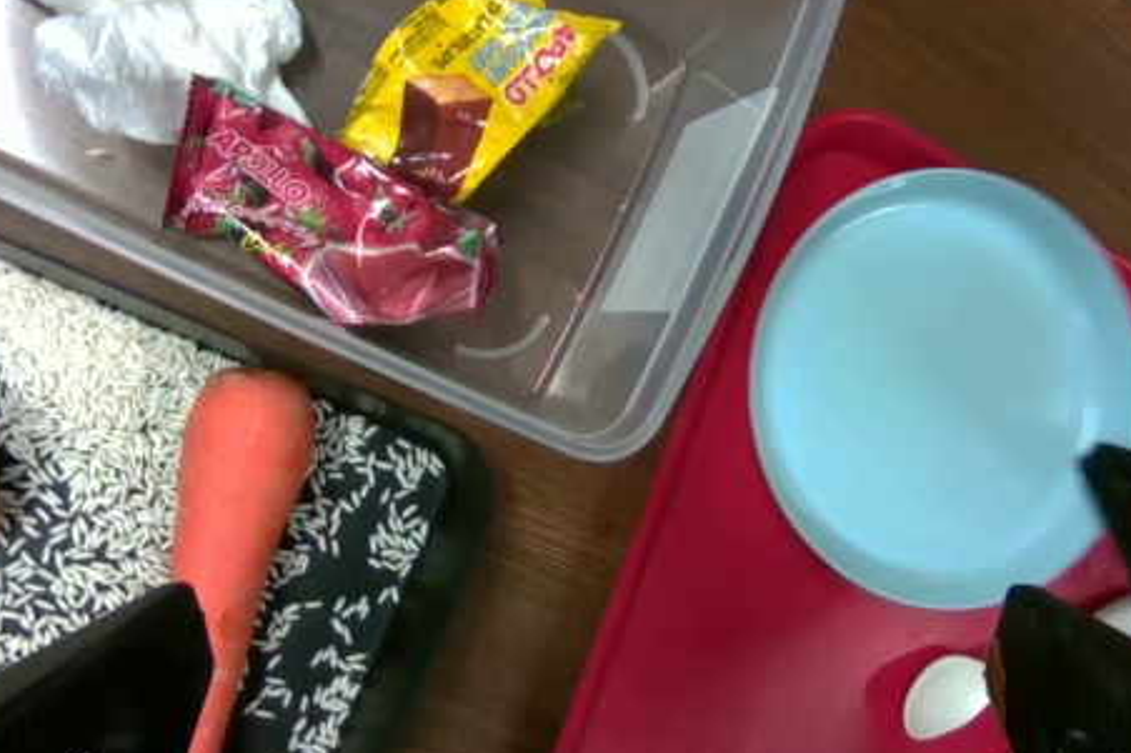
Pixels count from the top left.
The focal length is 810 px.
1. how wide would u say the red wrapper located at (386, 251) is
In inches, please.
Roughly 1.9 in
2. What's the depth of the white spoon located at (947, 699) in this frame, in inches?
Roughly 14.1 in
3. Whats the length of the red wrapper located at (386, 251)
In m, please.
Roughly 0.106 m
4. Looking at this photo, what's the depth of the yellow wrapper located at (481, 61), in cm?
Roughly 27.5 cm
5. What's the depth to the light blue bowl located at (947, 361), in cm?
Roughly 37.3 cm
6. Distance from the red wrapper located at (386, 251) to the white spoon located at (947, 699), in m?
Roughly 0.306 m
